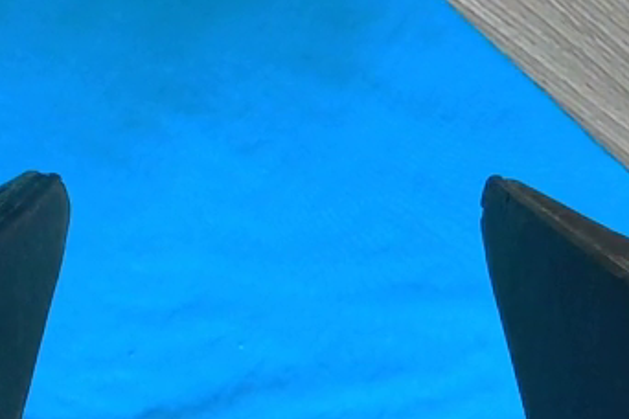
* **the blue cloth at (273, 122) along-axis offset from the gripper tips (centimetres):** 5.5
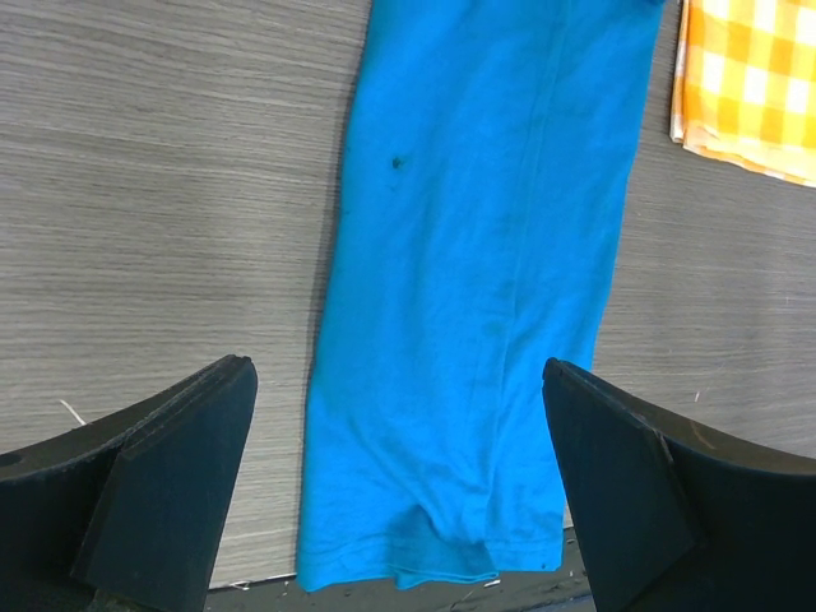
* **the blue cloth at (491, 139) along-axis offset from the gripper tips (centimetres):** 18.3
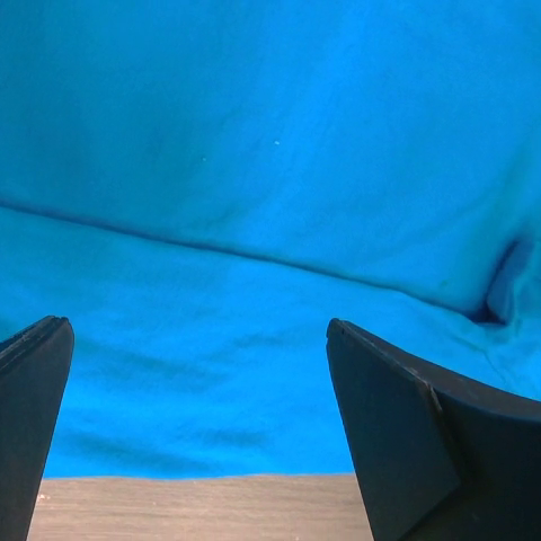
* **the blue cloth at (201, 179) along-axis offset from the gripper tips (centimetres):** 8.1
